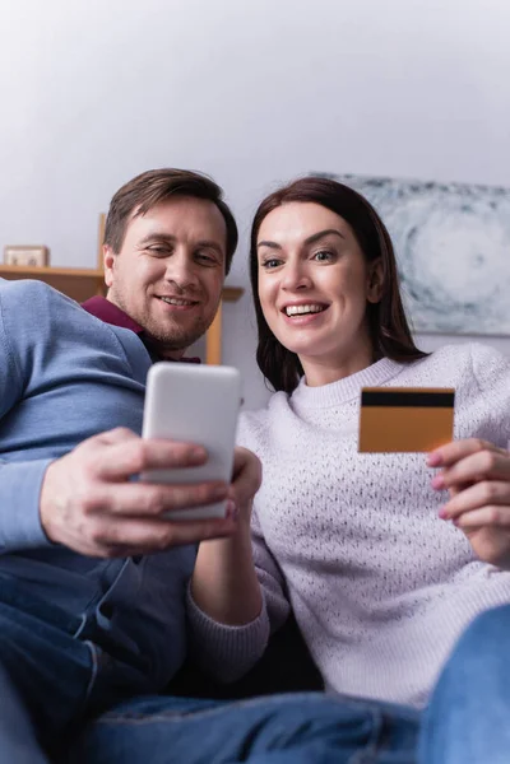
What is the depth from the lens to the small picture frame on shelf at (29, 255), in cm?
278.1
